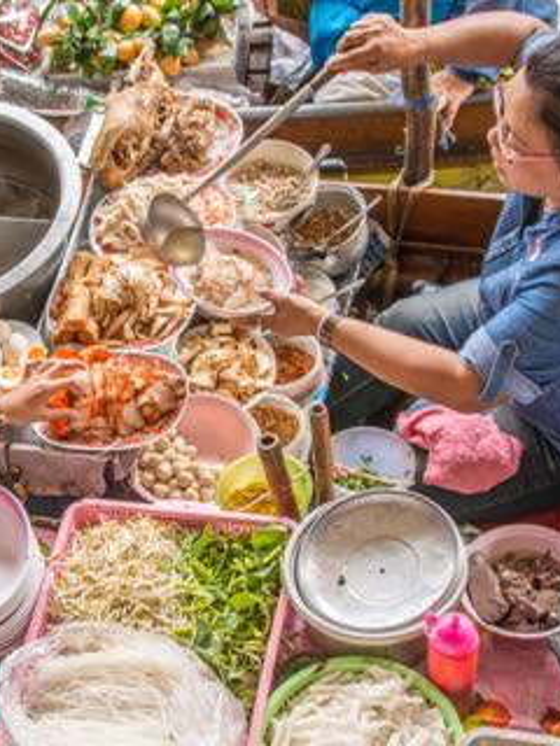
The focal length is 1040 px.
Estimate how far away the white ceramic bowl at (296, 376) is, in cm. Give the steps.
Opposite edges: (304, 337), (304, 406)
Physical size ~ 23.3 cm
Size in the image = 406 - 337 = 69 px
Distance from the camera = focal length * physical size / size in the image = 1040 * 23.3 / 69 = 351.2 cm
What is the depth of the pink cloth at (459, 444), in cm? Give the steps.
Opposite edges: (396, 428), (523, 451)
Physical size ~ 37.0 cm
Size in the image = sqrt((523 - 396)**2 + (451 - 428)**2) = 129 px
Distance from the camera = focal length * physical size / size in the image = 1040 * 37.0 / 129 = 298.3 cm
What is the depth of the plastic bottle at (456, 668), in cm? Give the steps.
Opposite edges: (460, 611), (460, 712)
Physical size ~ 23.1 cm
Size in the image = 712 - 611 = 101 px
Distance from the camera = focal length * physical size / size in the image = 1040 * 23.1 / 101 = 237.9 cm
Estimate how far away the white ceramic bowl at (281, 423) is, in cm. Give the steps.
Opposite edges: (244, 405), (309, 450)
Physical size ~ 25.8 cm
Size in the image = sqrt((309 - 244)**2 + (450 - 405)**2) = 79 px
Distance from the camera = focal length * physical size / size in the image = 1040 * 25.8 / 79 = 339.6 cm
